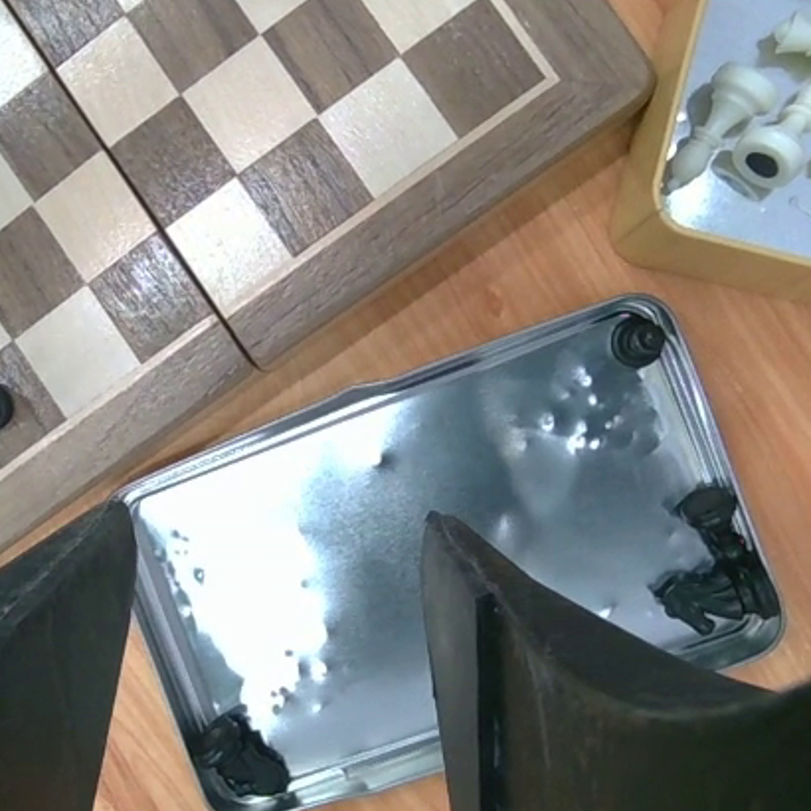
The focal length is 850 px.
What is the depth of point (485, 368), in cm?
27.3
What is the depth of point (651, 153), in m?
0.227
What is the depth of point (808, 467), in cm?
26.4
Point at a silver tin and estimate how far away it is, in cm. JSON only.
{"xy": [540, 440], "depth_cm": 27.2}
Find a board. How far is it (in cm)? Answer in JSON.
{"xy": [325, 97], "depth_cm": 25.3}
